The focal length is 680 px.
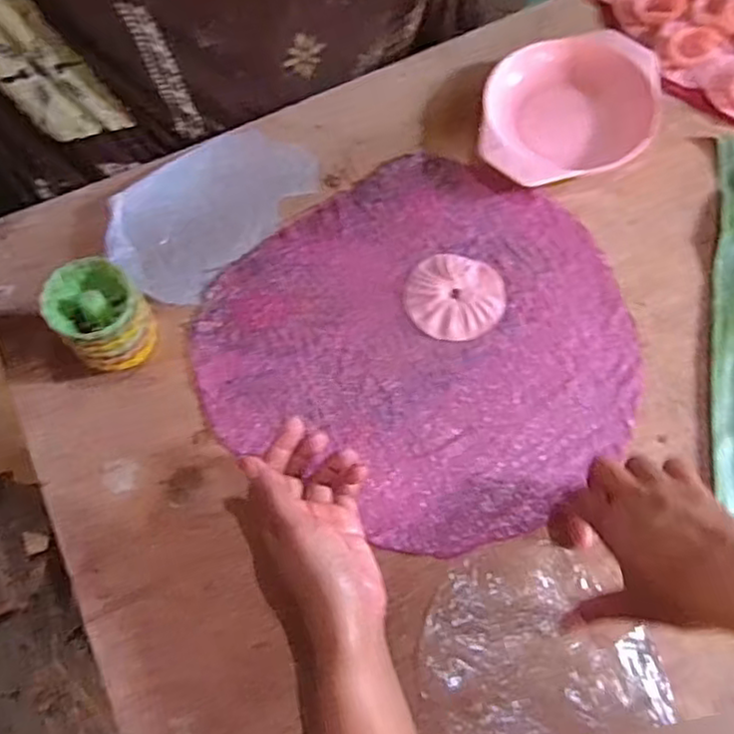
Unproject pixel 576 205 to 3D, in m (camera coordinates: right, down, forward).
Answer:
(0.184, -0.141, 0.600)

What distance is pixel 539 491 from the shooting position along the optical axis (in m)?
0.49

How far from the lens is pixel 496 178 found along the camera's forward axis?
60.7cm

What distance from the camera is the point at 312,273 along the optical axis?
573mm

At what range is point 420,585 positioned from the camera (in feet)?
1.52

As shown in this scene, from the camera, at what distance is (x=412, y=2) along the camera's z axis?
0.64 metres

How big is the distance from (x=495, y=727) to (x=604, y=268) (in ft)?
1.20

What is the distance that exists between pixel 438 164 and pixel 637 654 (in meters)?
0.43

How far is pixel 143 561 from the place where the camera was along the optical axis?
0.48 metres

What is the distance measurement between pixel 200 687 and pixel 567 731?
0.24 m

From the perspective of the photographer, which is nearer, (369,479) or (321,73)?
(369,479)

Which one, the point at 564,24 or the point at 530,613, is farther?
the point at 564,24

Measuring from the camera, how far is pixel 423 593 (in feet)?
1.52

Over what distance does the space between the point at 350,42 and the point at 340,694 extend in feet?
1.84

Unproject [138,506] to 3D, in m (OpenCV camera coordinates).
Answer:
(-0.167, 0.102, 0.493)

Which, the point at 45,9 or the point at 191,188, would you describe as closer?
the point at 45,9

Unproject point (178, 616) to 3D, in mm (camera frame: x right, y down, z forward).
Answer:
(-129, 171, 461)

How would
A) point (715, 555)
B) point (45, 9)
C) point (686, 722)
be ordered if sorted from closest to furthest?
point (715, 555), point (686, 722), point (45, 9)

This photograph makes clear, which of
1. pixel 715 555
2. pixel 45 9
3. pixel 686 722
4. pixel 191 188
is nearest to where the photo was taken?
pixel 715 555

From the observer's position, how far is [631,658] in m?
0.45

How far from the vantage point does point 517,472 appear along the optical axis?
1.642 ft

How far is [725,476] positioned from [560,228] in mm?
241

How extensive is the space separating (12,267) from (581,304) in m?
0.48
